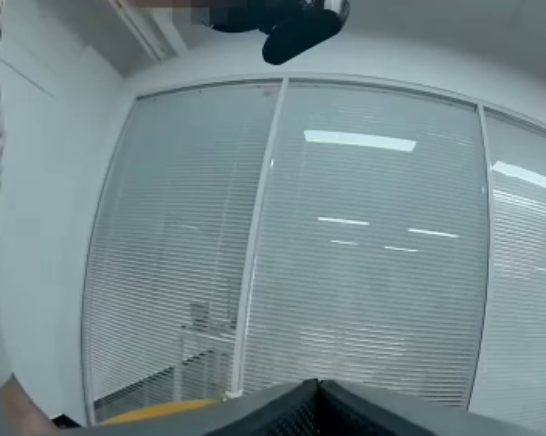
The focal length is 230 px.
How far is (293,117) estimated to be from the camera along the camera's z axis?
1.237 metres

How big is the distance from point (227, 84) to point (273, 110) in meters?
0.409

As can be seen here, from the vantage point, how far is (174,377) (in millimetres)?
1018

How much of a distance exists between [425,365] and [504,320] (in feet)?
1.479

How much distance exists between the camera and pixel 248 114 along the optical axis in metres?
1.317

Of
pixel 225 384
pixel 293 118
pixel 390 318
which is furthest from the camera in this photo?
pixel 293 118

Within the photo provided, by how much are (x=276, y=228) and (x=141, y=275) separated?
31.34 inches

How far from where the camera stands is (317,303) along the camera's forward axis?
3.112ft

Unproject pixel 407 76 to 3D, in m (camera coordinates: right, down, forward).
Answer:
(0.735, -0.858, 1.154)

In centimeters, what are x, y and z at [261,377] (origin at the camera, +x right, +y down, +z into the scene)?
(-7.6, 71.4, 91.5)

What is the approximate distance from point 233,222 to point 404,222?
803 millimetres

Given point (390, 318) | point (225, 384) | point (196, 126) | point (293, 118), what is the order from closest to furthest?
point (390, 318) < point (225, 384) < point (293, 118) < point (196, 126)

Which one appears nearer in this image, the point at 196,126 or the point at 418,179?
the point at 418,179

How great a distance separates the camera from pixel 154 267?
120.7 cm

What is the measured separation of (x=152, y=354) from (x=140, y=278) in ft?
1.357

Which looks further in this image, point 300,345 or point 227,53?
point 227,53

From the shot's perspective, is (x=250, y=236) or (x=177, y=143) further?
(x=177, y=143)

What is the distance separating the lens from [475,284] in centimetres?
77.8

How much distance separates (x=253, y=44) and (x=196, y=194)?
1.124m

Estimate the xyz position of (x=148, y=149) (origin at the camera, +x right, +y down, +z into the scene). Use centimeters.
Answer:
(-79.2, -44.2, 144.8)

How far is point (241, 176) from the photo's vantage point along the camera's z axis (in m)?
1.214

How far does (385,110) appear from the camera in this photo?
1132 millimetres

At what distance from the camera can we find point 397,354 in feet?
2.592
